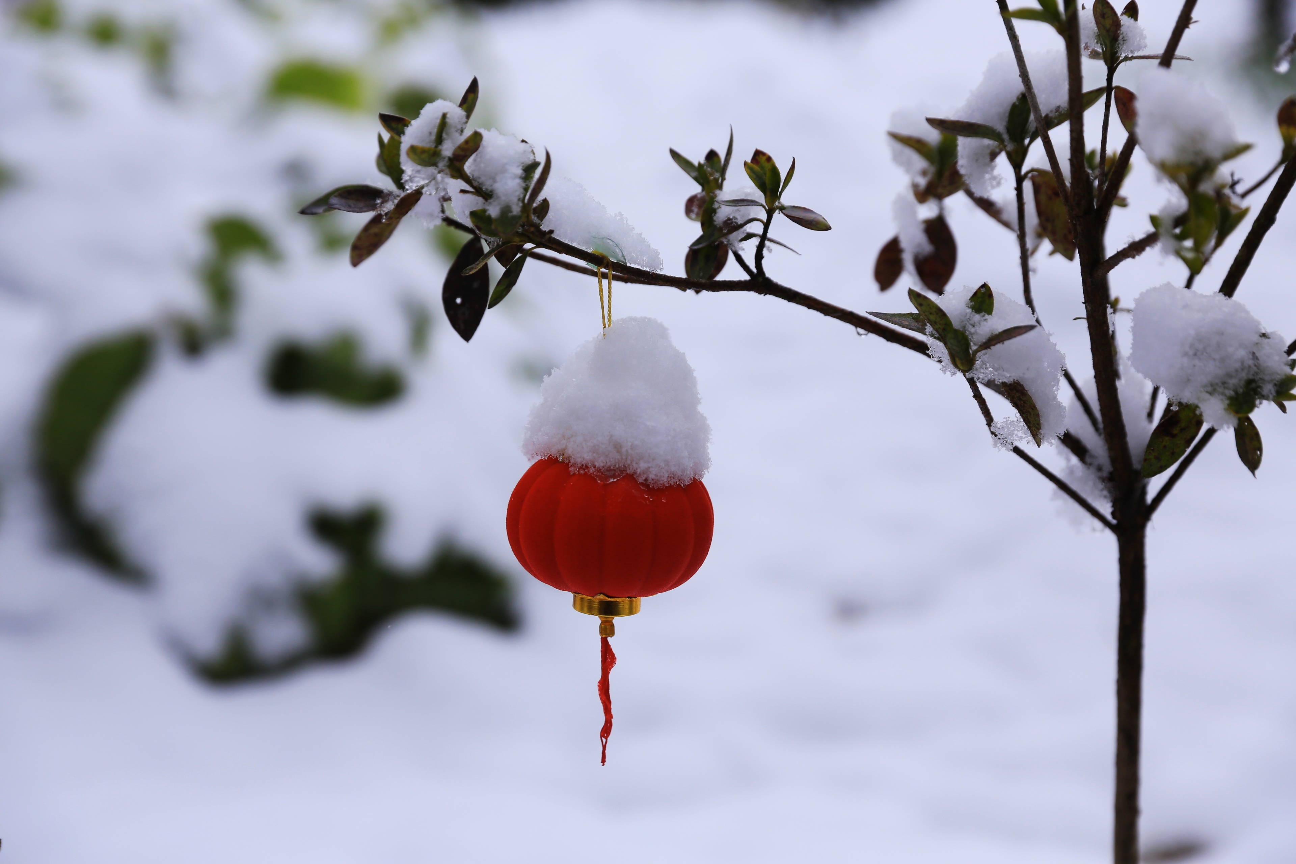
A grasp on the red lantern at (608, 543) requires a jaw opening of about 4.7 cm.
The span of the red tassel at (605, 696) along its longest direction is 3.3 cm.
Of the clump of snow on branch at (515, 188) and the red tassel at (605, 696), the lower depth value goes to the clump of snow on branch.
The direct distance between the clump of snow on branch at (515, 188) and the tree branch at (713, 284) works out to 5.1 cm.
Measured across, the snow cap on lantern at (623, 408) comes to 4.1 cm.
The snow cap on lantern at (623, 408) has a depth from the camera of 28.3 cm.
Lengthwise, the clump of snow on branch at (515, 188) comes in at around 6.4 cm.
